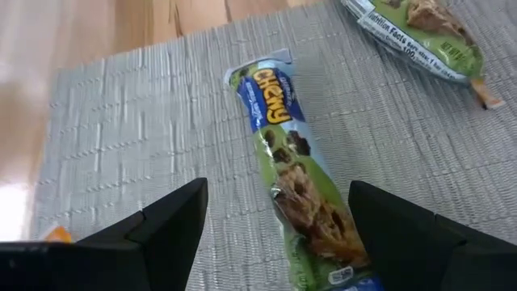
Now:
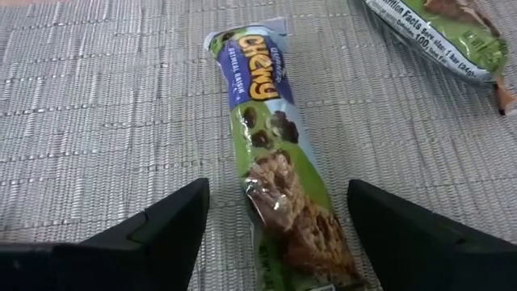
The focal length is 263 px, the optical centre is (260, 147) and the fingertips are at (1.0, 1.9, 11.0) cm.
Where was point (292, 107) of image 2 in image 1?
[303, 124]
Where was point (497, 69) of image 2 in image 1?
[472, 73]
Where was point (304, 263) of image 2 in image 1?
[324, 251]
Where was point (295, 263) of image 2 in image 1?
[317, 252]
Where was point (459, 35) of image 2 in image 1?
[438, 46]
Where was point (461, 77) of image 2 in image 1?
[446, 80]
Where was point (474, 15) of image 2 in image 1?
[450, 27]
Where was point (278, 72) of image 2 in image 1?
[288, 97]
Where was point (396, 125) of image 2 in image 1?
[395, 126]
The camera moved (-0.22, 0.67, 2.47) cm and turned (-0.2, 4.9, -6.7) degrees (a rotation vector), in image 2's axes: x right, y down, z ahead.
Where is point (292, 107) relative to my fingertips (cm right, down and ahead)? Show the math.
Same point in image 1: (303, 124)
Lens distortion: small
Corrected for the turn = (303, 124) rotated by (0.2, -4.9, 6.7) degrees = (283, 127)
Shift in y = 127 - 107 = 20 px
Pixels from centre = 127 - 147 = -20 px
Depth = (focal length * move down - pixels from centre * move ahead) / shift = (263 * 0.67 - (-20) * 2.47) / 20 = (176.21 - (-49.4)) / 20 = 225.61 / 20 = 11.3 cm
Right of the camera = (x - centre x) * depth / focal length = (292 - 260) * 11.3 / 263 = 1.4 cm
Down from the camera = (y - centre y) * depth / focal length = (107 - 147) * 11.3 / 263 = -1.7 cm
From the fingertips = (right, down, depth) - fingertips = (1.4, -1.7, 11.3) - (1.0, 1.9, 11.0) = (0.4, -3.6, 0.3) cm
Would the fingertips close on that exact spot? no
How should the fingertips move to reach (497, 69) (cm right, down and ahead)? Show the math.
Same point in image 1: (472, 73)
Lens distortion: small
Corrected for the turn = (472, 73) rotated by (0.2, -4.9, 6.7) degrees = (444, 99)
Shift in x = 444 - 497 = -53 px
Pixels from centre = 444 - 260 = 184 px
Depth = (focal length * move right - pixels from centre * move ahead) / shift = (263 * (-0.22) - 184 * 2.47) / (-53) = (-57.86 - 454.48) / (-53) = -512.34 / (-53) = 9.7 cm
Right of the camera = (x - centre x) * depth / focal length = (497 - 260) * 9.7 / 263 = 8.7 cm
Down from the camera = (y - centre y) * depth / focal length = (69 - 147) * 9.7 / 263 = -2.9 cm
From the fingertips = (right, down, depth) - fingertips = (8.7, -2.9, 9.7) - (1.0, 1.9, 11.0) = (7.7, -4.8, -1.3) cm
Would the fingertips close on that exact spot? no
